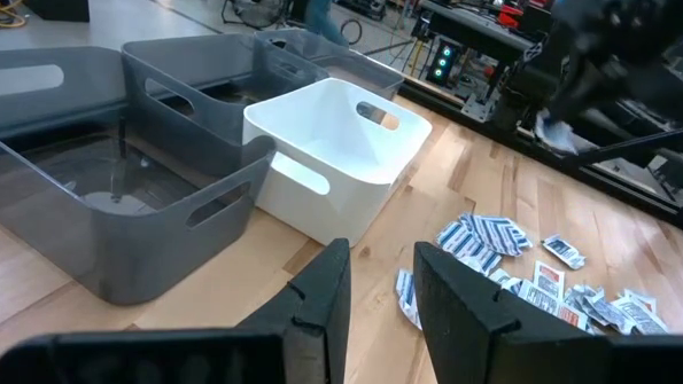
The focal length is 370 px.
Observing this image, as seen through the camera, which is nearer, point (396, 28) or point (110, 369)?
point (110, 369)

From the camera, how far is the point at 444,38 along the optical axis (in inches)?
50.27

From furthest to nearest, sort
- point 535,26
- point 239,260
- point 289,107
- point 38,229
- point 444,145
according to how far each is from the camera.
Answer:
point 535,26 > point 444,145 > point 289,107 > point 239,260 > point 38,229

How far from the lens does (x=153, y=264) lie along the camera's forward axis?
0.723 feet

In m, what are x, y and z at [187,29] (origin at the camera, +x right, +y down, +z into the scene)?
(-1.360, -1.445, 3.308)

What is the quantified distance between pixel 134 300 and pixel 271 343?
0.779ft

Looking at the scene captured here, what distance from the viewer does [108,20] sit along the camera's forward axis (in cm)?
291.5

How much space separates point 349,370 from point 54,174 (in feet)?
0.912

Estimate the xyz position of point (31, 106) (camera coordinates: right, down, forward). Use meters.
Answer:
(-0.248, -0.069, 0.302)

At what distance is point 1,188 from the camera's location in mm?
226

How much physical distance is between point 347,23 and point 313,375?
4229 millimetres

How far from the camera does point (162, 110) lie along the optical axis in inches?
13.35

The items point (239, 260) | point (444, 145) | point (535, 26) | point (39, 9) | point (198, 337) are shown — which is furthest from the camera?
point (39, 9)

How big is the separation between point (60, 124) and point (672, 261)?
81.0cm

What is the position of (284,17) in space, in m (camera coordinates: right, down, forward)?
(-0.592, -1.808, 3.850)

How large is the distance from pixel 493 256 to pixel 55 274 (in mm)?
376

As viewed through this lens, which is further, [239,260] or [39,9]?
[39,9]

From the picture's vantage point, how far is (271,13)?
3.857m

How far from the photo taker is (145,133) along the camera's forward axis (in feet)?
1.198

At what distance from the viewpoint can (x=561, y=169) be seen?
731 millimetres

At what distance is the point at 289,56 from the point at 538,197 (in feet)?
1.438

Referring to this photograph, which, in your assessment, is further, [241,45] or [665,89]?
[241,45]

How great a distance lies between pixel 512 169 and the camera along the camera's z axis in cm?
65.2
